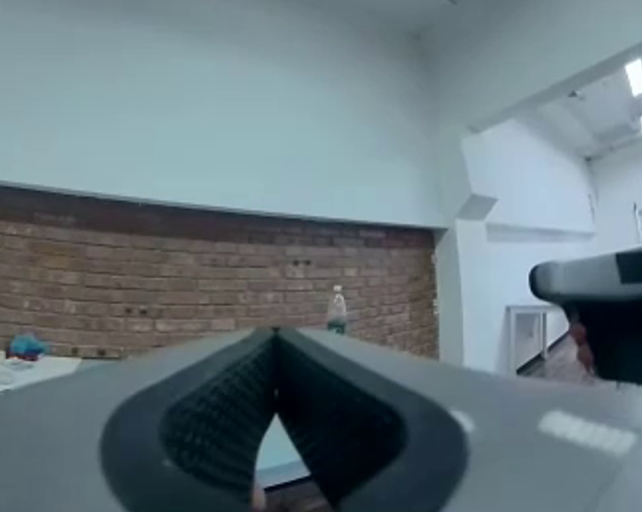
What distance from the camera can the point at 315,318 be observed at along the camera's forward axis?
1.54 m

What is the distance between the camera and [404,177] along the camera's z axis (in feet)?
5.83

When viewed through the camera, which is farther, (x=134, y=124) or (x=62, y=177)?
(x=134, y=124)

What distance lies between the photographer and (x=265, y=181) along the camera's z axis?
1.28 m

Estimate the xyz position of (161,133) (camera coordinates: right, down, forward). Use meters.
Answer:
(-0.643, -0.480, 1.029)

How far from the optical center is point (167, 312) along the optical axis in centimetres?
116.1

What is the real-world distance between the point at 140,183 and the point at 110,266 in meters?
0.37

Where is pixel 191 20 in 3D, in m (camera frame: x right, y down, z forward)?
(-0.617, -1.140, 1.080)

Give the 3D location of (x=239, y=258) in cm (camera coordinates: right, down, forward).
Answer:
(-36.9, 2.1, 133.9)

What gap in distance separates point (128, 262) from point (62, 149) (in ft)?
1.71

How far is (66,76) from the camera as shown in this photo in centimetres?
79.3

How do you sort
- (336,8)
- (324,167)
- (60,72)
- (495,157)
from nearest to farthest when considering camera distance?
1. (60,72)
2. (324,167)
3. (336,8)
4. (495,157)

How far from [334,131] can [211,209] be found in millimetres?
789

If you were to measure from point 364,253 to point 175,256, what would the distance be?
1.02 m

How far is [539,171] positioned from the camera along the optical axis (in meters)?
3.07

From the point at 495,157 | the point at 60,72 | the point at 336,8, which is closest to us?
the point at 60,72

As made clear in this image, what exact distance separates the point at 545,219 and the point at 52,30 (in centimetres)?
431.3

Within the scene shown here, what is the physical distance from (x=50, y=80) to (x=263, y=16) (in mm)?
1162

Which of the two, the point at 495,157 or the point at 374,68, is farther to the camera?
the point at 495,157

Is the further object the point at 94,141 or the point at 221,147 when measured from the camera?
the point at 221,147

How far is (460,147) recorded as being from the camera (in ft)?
6.02

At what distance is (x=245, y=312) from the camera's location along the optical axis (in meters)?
1.35

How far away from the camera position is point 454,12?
69.22 inches
